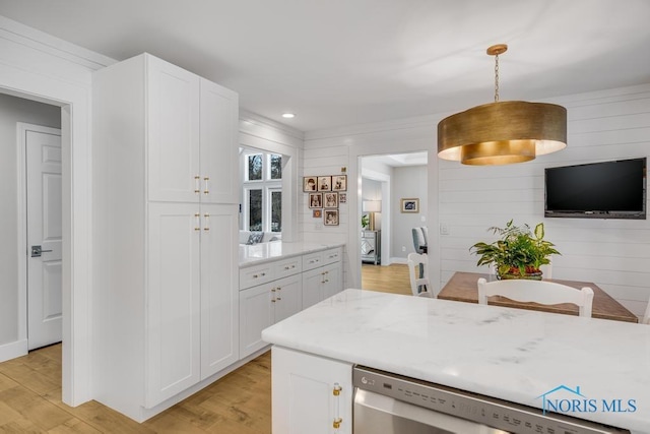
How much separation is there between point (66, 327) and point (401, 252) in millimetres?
7090

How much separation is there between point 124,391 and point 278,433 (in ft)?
4.98

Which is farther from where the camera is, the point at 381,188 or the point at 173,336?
the point at 381,188

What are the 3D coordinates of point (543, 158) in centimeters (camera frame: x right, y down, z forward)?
(215, -58, 330)

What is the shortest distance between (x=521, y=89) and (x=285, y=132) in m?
2.60

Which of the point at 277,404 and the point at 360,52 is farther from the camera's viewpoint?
the point at 360,52

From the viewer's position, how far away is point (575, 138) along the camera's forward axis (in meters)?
3.20

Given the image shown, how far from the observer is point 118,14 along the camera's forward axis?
73.6 inches

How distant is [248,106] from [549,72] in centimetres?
272

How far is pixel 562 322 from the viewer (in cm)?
128

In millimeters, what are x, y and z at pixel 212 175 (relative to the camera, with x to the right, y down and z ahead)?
(-828, -307, 2482)

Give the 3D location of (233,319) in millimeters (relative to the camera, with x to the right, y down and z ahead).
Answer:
(-730, 815, 2674)

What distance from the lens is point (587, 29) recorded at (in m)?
2.05

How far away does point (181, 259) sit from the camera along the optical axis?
223cm

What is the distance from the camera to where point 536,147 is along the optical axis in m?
2.04

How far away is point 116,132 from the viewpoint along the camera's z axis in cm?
215

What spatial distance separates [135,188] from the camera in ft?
6.75

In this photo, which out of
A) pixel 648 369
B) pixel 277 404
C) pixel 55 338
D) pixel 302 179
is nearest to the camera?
pixel 648 369

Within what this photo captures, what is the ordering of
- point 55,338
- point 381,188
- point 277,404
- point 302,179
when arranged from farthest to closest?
point 381,188 → point 302,179 → point 55,338 → point 277,404

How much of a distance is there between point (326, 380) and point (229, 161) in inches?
78.2

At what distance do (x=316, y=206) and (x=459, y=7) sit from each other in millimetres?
3017

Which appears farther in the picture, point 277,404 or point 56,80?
point 56,80

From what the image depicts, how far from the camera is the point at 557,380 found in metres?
0.85
